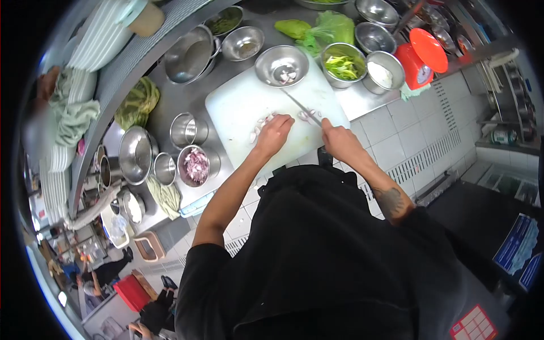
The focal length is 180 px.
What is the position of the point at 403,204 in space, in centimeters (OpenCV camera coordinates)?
(26.9, 6.9, 33.4)

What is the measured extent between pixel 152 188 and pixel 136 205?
14.9 centimetres

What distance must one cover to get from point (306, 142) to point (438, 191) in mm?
1503

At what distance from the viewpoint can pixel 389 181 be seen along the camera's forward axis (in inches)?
14.17

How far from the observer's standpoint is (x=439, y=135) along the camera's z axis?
120.4 cm

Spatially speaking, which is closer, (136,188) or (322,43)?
(322,43)

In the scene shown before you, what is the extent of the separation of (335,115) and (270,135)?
0.225 m

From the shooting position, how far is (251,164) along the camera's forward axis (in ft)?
1.436

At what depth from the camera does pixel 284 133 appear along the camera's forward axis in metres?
0.452

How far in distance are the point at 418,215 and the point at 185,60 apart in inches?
34.89

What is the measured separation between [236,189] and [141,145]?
55.6 centimetres

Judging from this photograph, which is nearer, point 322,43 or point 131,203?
point 322,43

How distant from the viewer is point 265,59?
0.432 metres

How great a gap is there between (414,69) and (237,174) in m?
0.757

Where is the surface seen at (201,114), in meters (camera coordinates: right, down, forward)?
(-0.311, -0.220, 0.568)

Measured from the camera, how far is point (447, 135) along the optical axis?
47.28 inches

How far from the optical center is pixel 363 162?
14.50 inches

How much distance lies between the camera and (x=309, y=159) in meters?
1.380

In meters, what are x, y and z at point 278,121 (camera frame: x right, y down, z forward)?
(-0.018, -0.135, 0.438)

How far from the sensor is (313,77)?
494mm
